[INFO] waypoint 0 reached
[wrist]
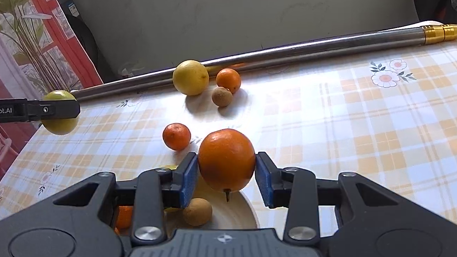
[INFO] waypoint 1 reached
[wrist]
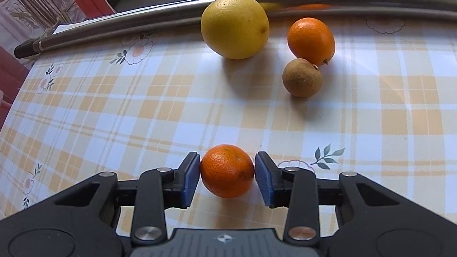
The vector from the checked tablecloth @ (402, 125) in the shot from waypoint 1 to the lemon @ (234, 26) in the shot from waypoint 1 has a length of 5.7 inches.
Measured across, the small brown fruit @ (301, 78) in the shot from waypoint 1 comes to 1.2 inches.
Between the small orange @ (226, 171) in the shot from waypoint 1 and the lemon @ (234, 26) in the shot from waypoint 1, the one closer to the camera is the small orange.
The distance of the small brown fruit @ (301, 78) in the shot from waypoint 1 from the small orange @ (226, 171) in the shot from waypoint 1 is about 3.4 inches.
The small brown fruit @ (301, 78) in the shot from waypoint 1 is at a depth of 6.9 inches.
